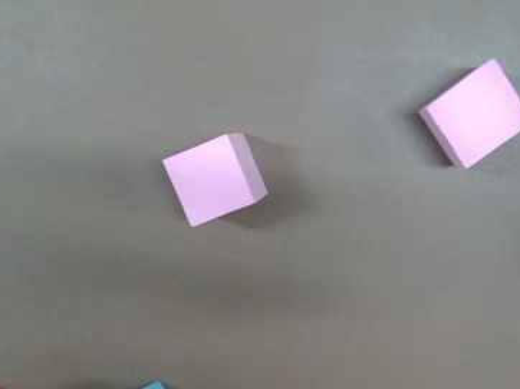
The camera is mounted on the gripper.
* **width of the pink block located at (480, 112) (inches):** 3
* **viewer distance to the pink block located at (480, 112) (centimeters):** 43
